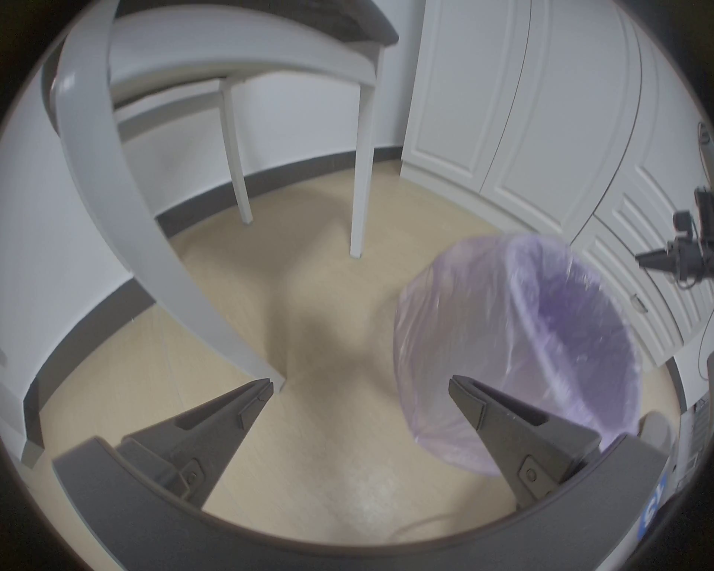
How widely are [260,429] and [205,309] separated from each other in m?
0.236

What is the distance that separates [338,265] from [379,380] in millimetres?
268

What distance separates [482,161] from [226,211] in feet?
3.136

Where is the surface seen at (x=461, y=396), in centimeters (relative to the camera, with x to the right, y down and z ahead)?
(4.8, 5.1, 7.4)

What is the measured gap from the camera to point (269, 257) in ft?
1.472

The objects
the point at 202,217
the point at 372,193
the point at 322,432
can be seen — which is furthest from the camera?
the point at 372,193

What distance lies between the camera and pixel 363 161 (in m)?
0.298

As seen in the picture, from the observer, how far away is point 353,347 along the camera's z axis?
326 mm

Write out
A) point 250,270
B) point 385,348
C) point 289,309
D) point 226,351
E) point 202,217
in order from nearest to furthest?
point 226,351, point 385,348, point 289,309, point 250,270, point 202,217

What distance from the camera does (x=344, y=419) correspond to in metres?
0.251

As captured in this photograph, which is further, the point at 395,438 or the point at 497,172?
the point at 497,172

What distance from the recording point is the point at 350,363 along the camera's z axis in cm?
30.8

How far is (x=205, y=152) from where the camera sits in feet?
1.388

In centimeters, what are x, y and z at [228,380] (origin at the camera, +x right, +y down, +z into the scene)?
(-21.5, 15.7, 26.4)

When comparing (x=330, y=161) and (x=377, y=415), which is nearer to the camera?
(x=377, y=415)

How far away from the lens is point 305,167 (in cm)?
71.9

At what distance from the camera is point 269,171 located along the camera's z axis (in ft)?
2.039

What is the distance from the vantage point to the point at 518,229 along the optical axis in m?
0.595

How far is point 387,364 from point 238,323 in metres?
0.288

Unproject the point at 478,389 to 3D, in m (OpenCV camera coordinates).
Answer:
(0.052, 0.044, 0.067)

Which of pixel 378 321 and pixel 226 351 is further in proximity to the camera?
pixel 378 321

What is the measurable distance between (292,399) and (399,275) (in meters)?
0.338

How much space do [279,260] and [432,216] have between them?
1.742ft
